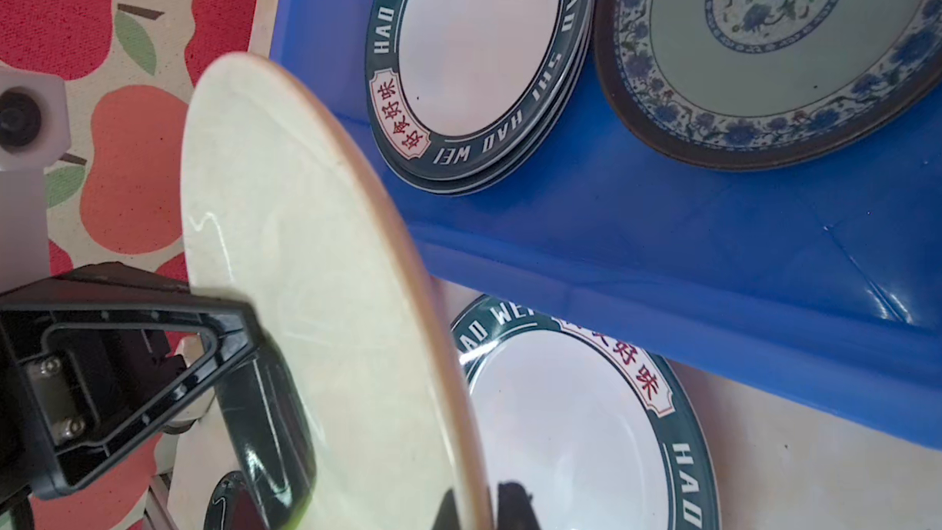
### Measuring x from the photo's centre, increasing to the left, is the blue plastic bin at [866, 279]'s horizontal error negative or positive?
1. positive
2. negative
2.

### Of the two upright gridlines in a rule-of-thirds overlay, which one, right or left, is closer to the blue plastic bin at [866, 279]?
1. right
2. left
1.

